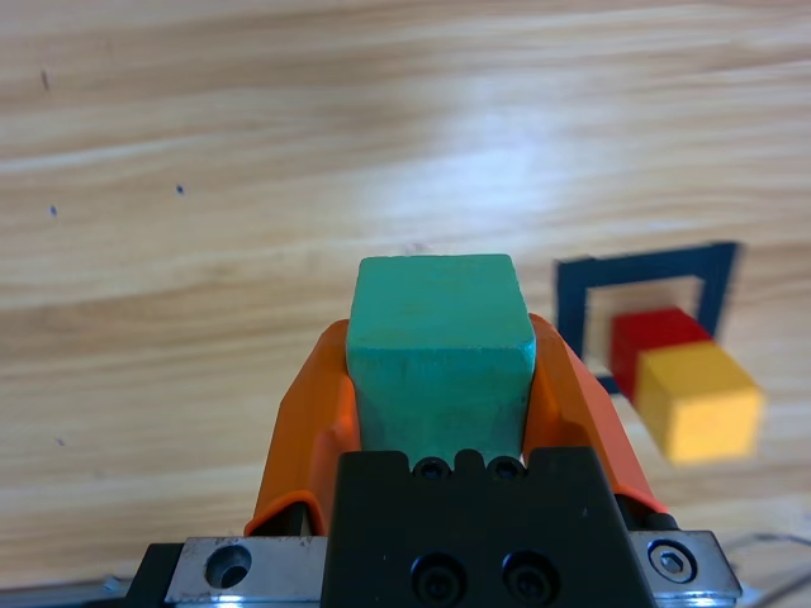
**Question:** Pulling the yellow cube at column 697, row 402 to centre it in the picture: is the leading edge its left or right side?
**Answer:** left

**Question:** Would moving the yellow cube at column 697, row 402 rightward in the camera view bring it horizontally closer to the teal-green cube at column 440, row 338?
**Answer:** no

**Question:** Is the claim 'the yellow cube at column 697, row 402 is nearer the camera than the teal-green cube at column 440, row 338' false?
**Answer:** yes

